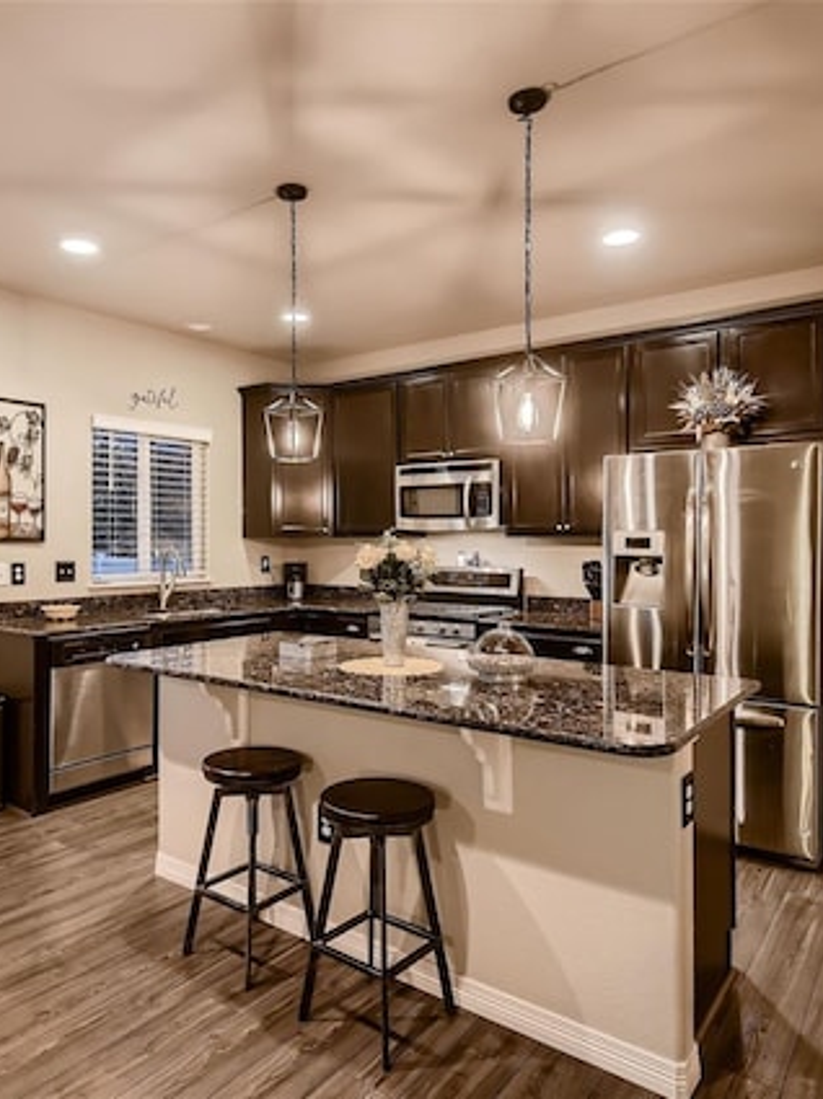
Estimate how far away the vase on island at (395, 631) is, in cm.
283.2
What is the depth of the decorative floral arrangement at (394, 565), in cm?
278.5
